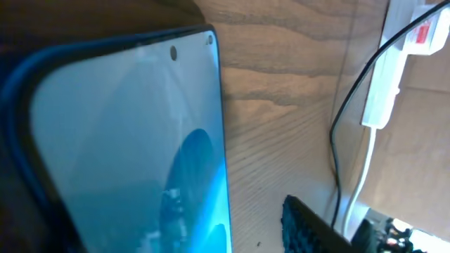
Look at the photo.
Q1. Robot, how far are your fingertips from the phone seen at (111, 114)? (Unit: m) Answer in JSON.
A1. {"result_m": 0.059}

